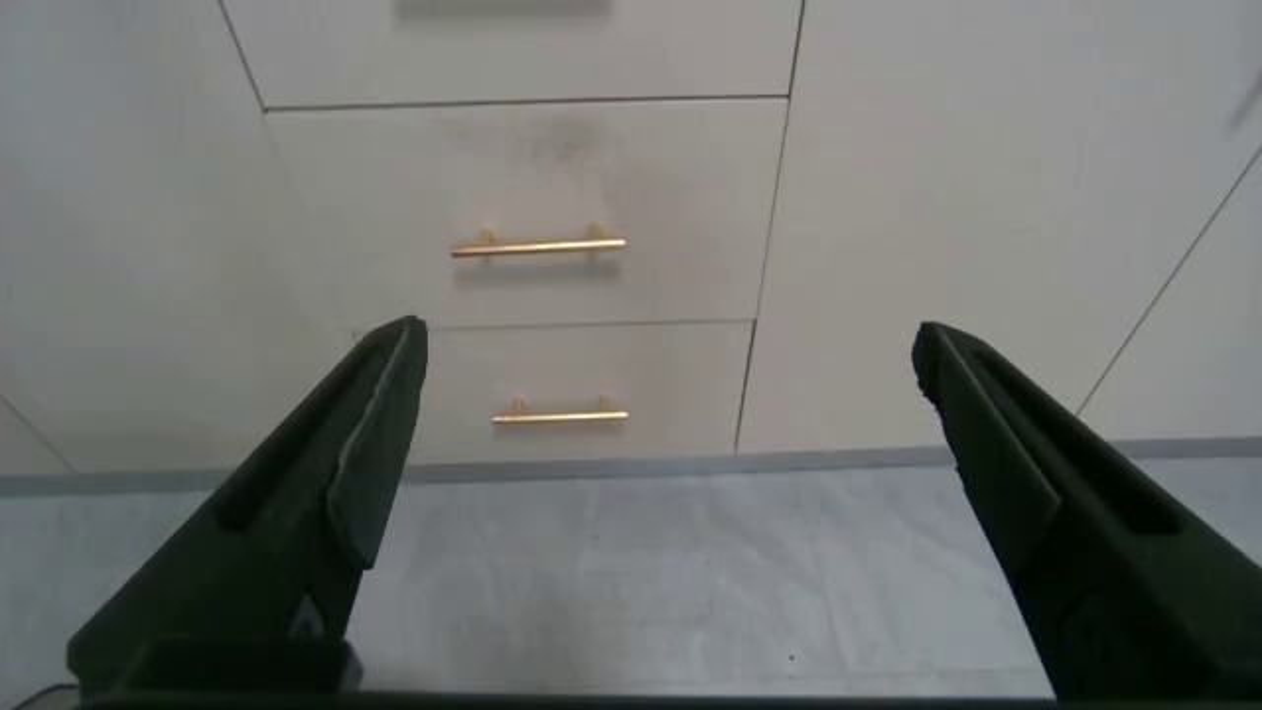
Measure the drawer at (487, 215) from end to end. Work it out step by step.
Physical span ≈ 41.0 cm
Endpoints: (313, 220), (770, 209)
Span in the image = √((770 − 313)² + (220 − 209)²) = 457 px
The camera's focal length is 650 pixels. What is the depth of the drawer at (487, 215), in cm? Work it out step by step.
Depth = focal length × physical span / span in the image = 650 × 41.0 / 457 = 58.3 cm
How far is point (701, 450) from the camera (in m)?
0.853
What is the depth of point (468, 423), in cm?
78.4
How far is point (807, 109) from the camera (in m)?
0.522
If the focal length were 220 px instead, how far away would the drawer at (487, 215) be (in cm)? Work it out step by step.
Depth = focal length × physical span / span in the image = 220 × 41.0 / 457 = 19.7 cm
